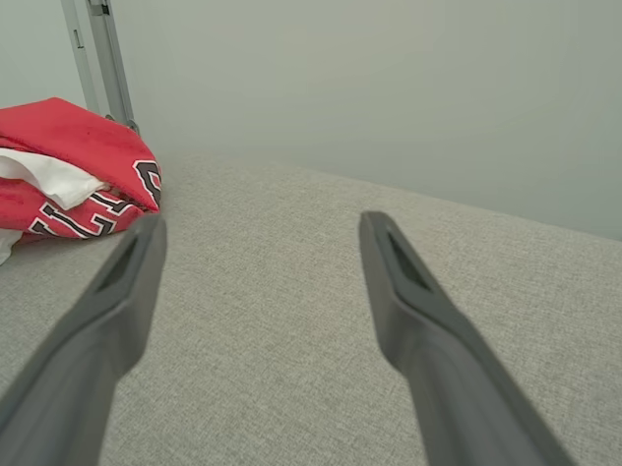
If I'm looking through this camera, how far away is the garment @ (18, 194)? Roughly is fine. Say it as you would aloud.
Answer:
Three hundred sixty-four millimetres.
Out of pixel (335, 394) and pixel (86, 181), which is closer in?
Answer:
Pixel (335, 394).
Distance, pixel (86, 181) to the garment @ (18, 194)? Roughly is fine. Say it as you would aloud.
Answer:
Fifty-four millimetres.
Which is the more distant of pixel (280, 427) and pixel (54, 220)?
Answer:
Pixel (54, 220).
